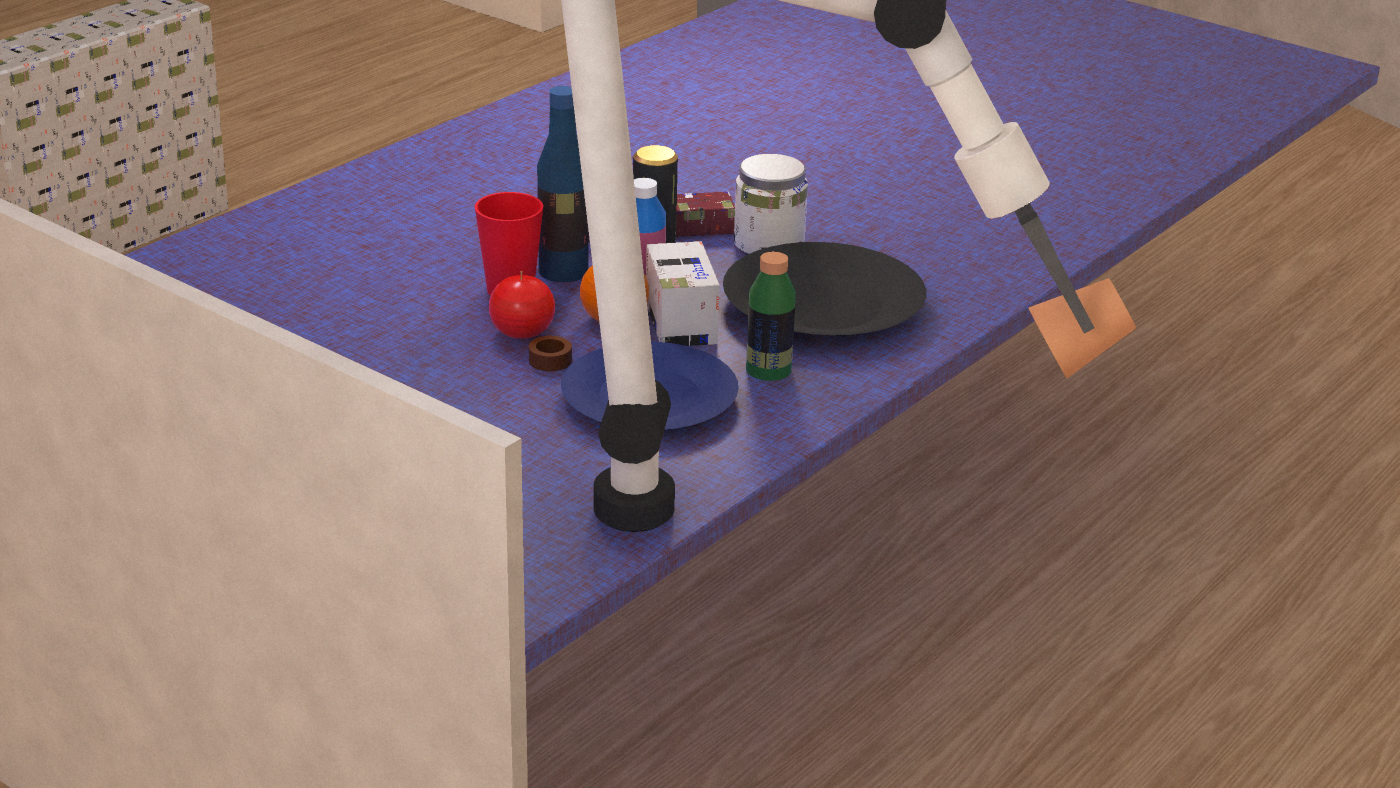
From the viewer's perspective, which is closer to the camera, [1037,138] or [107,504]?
[107,504]

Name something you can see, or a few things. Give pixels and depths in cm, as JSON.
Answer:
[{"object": "box", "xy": [682, 293], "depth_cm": 235.5}]

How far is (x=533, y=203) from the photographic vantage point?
246.8cm

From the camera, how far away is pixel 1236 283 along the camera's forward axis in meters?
3.917

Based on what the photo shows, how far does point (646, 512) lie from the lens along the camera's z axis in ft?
6.726

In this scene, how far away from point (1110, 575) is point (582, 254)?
40.54 inches

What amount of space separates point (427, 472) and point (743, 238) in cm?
84.1

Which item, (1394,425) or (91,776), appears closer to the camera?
(91,776)

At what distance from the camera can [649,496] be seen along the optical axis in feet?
6.741

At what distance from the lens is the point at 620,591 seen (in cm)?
199.1

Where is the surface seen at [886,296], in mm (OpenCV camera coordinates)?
(219, -115, 2495)

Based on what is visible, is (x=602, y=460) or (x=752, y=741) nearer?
(x=602, y=460)

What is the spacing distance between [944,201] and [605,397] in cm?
67.5

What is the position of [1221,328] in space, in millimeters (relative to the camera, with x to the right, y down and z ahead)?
(925, -116, 3762)

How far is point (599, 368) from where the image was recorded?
2320 millimetres

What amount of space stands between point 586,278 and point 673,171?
20.2 cm

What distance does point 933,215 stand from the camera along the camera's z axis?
2.707 m

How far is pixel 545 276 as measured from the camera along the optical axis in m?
2.523
